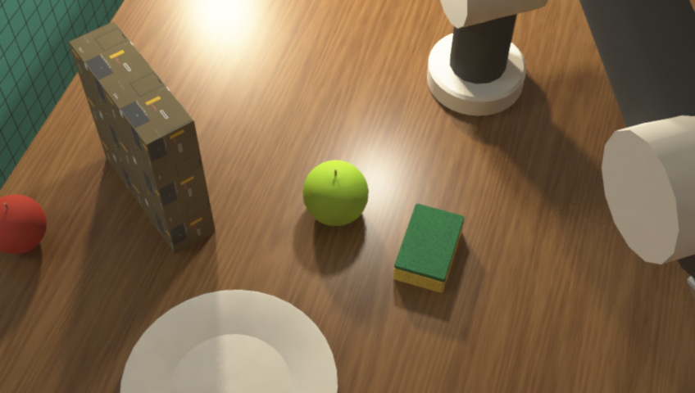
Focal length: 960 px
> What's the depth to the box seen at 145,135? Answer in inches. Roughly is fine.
38
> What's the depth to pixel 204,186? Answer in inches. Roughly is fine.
42
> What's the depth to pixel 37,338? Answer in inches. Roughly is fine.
41
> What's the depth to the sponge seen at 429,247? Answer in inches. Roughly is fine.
43
